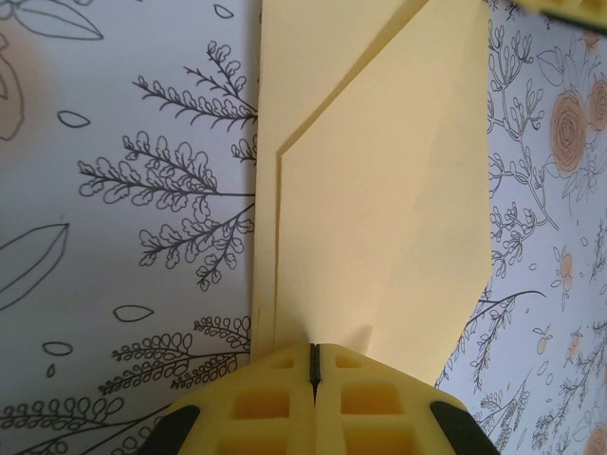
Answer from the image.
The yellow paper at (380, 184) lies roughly 5.2 cm from the fingertips.
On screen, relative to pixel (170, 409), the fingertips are higher.
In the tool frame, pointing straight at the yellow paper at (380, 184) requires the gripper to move up.
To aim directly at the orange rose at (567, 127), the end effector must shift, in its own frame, up.
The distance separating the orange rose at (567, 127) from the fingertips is 16.8 cm.
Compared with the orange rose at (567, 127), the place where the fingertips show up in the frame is lower.
